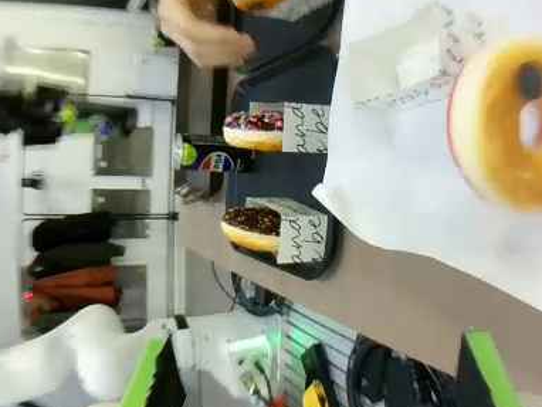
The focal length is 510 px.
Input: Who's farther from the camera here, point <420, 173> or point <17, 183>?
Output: point <17, 183>
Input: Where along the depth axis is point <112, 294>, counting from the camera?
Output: 3.53 meters
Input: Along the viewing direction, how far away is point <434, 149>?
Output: 0.38 meters
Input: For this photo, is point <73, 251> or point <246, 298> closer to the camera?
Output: point <246, 298>
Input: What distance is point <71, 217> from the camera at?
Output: 3.48 meters
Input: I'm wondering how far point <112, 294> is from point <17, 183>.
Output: 1.04 meters
